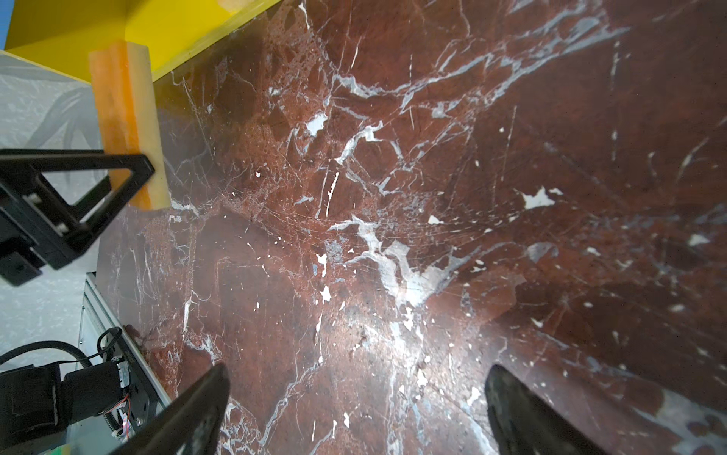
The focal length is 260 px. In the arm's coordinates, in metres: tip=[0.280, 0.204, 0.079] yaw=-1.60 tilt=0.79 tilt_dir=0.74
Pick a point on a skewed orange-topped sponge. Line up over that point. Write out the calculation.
Skewed orange-topped sponge: pixel (122, 86)
Going straight down, the gripper lands at: (419, 326)
Error right in the image: about -0.194 m
Error up in the image: about 0.158 m
Image right, in the arm's axes = (cos(yaw), sin(yaw)) = (cos(-1.60), sin(-1.60)) = (-0.029, -1.000)
Image up, in the arm's axes = (-sin(yaw), cos(yaw)) = (1.000, -0.029)
Move = error right * image right + error up * image up = -0.194 * (-0.029, -1.000) + 0.158 * (1.000, -0.029) = (0.164, 0.189) m
Target = tip + move = (0.280, 0.204) + (0.164, 0.189) = (0.444, 0.393) m
Length of the move = sqrt(0.164^2 + 0.189^2) = 0.250 m
Already lined up (within 0.02 m)? 0.250 >= 0.02, so no
